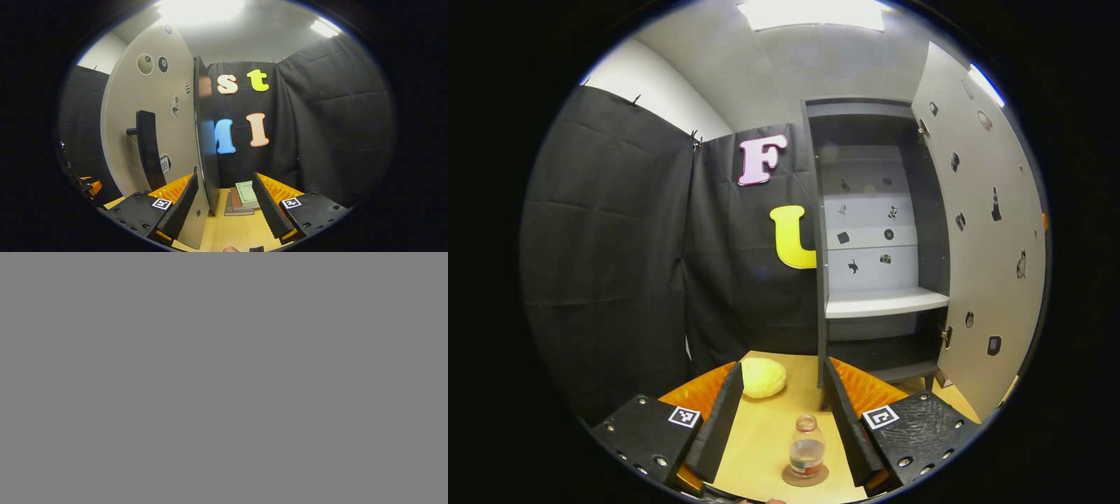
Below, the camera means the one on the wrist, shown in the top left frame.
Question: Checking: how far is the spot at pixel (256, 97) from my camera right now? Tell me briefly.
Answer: 88.1cm from the camera.

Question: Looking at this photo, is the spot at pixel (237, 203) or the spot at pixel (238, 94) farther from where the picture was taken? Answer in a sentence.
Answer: The spot at pixel (238, 94) is further away.

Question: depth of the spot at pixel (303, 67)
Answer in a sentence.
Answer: It's 58.3cm away.

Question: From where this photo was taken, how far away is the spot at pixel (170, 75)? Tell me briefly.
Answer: Close to 21.1cm.

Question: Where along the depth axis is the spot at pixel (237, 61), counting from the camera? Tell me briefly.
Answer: 91.3cm, roughly.

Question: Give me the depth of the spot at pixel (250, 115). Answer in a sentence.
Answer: The camera is 86.5cm from the spot at pixel (250, 115).

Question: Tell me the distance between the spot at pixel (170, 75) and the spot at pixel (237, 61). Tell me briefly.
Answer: Just about 96.2cm.

